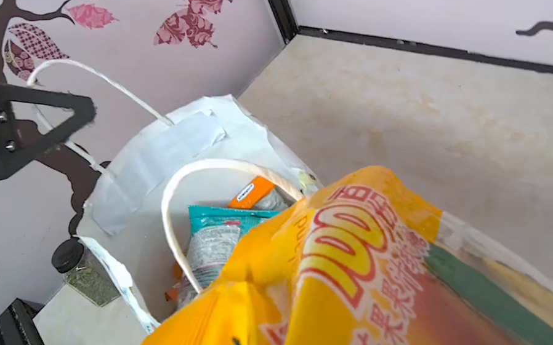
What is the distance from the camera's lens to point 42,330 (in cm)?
63.4

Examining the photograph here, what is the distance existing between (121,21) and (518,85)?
619 millimetres

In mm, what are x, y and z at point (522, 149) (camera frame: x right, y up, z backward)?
(302, 29, -534)

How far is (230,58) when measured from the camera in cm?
85.7

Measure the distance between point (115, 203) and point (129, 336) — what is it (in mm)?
274

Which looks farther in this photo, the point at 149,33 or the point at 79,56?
the point at 149,33

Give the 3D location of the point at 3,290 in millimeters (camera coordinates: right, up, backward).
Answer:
(-460, -183, -684)

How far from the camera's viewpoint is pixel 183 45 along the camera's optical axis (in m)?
0.77

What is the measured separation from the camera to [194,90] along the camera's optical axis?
0.82 m

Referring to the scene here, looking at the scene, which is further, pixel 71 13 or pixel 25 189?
pixel 25 189

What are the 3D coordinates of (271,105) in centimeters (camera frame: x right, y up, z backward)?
(-1.4, 12.1, -77.0)

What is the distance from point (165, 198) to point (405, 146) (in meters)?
0.35

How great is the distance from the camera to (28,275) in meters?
0.70

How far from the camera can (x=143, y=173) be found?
0.40 m

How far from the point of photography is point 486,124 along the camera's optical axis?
576 mm

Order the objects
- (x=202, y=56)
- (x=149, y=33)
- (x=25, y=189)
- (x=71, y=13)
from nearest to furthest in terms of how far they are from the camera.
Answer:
1. (x=71, y=13)
2. (x=25, y=189)
3. (x=149, y=33)
4. (x=202, y=56)

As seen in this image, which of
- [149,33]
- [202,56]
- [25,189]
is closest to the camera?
[25,189]

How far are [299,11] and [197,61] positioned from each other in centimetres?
25.6

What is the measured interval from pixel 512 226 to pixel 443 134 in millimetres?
152

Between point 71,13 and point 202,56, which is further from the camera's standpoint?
point 202,56

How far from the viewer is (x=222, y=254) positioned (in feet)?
1.20

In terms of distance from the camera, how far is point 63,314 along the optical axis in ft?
2.10

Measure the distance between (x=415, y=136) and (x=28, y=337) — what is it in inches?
25.38
